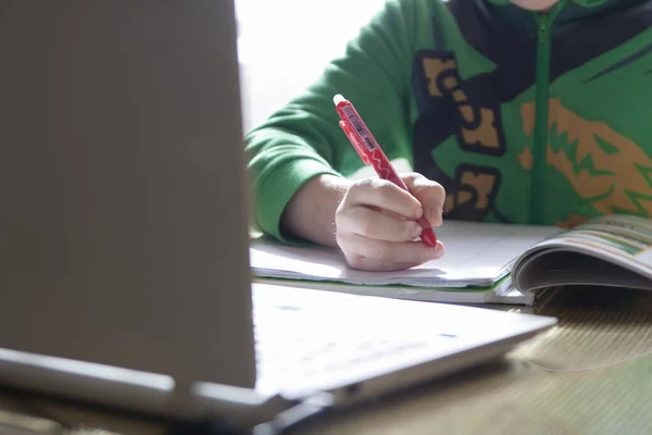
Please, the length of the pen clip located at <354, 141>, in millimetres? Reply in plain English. The longest side of the pen clip located at <354, 141> is approximately 40 mm.
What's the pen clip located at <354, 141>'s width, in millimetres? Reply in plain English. The pen clip located at <354, 141> measures 5 mm across.
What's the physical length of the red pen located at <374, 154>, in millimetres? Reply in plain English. Tip to tip, the red pen located at <374, 154> measures about 142 mm.
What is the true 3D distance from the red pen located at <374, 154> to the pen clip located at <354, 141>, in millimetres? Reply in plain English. The Euclidean distance from the red pen located at <374, 154> to the pen clip located at <354, 141> measures 25 mm.
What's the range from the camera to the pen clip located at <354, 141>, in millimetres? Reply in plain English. The photo places the pen clip located at <354, 141> at a depth of 900 mm.
